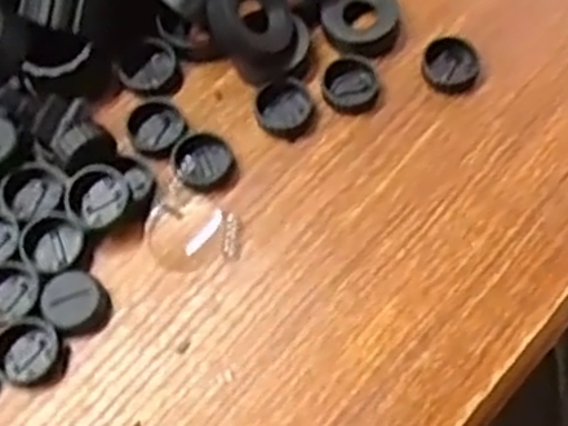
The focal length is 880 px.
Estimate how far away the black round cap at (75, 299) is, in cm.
30.0
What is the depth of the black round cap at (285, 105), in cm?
32.9
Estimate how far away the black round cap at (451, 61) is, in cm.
34.0
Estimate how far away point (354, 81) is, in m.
0.332
